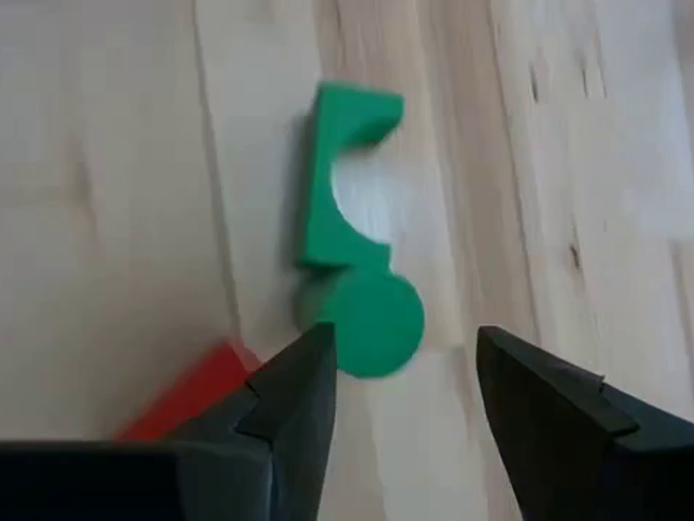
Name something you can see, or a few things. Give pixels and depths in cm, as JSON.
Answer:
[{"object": "red block", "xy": [194, 394], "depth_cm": 16.2}, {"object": "upright green cylinder", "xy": [363, 322], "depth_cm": 12.4}]

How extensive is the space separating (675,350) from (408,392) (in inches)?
5.25

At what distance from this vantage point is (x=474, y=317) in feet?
0.635

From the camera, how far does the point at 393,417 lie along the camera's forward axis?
0.609 feet

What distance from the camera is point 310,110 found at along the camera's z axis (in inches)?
7.22

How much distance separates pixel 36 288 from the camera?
0.536 feet

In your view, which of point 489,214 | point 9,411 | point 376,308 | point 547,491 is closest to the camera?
point 547,491

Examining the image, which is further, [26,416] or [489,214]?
[489,214]

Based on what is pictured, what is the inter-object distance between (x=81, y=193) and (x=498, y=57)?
0.174 metres

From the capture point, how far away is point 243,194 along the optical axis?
17.8 cm

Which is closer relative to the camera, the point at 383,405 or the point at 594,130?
the point at 383,405

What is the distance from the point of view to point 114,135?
17.0 centimetres

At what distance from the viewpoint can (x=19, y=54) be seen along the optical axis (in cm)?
16.5

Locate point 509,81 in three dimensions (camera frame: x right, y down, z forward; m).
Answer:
(0.071, -0.078, 0.200)

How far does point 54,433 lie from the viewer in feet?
0.534

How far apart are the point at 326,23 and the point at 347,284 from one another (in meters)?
0.118

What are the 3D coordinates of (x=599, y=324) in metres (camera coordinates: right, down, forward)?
(0.114, 0.029, 0.204)

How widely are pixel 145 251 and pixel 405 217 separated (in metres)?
0.099
